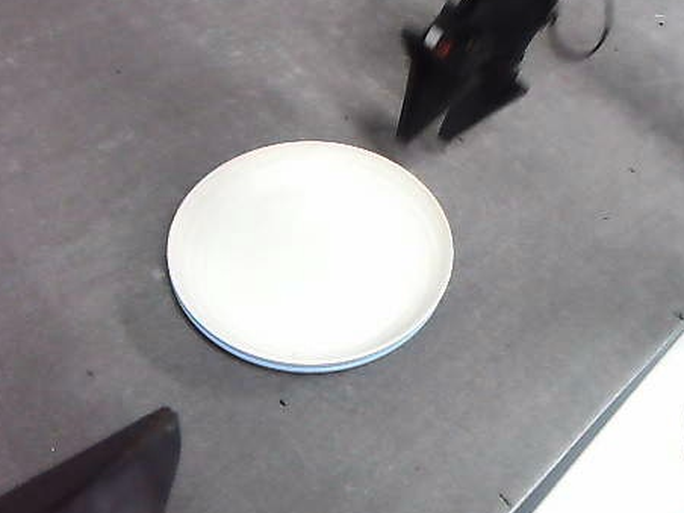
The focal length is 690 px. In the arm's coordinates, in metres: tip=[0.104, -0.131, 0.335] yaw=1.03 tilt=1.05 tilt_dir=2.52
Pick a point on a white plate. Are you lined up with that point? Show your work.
White plate: pixel (309, 250)
Where the gripper would land if it went straight down: below the picture
Gap right in the picture ≈ -0.058 m
Gap up in the picture ≈ 0.279 m
Picture right, in the arm's axes = (cos(yaw), sin(yaw)) = (cos(1.03), sin(1.03)) = (0.515, 0.857)
Picture up, in the arm's axes = (-sin(yaw), cos(yaw)) = (-0.857, 0.515)
Move = gap right × picture right + gap up × picture up = -0.058 × (0.515, 0.857) + 0.279 × (-0.857, 0.515) = (-0.269, 0.094) m
Target = tip + move = (0.104, -0.131) + (-0.269, 0.094) = (-0.165, -0.037) m
Distance to move = √((-0.269)² + 0.094²) = 0.285 m
Lined up (within 0.02 m)? 0.285 ≥ 0.02, so no
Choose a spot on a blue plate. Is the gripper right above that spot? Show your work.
Blue plate: pixel (291, 359)
Where the gripper would land if it went straight down: below the picture
Gap right in the picture ≈ -0.059 m
Gap up in the picture ≈ 0.187 m
Picture right, in the arm's axes = (cos(yaw), sin(yaw)) = (cos(1.03), sin(1.03)) = (0.515, 0.857)
Picture up, in the arm's axes = (-sin(yaw), cos(yaw)) = (-0.857, 0.515)
Move = gap right × picture right + gap up × picture up = -0.059 × (0.515, 0.857) + 0.187 × (-0.857, 0.515) = (-0.191, 0.046) m
Target = tip + move = (0.104, -0.131) + (-0.191, 0.046) = (-0.087, -0.085) m
Distance to move = √((-0.191)² + 0.046²) = 0.196 m
Lined up (within 0.02 m)? 0.196 ≥ 0.02, so no
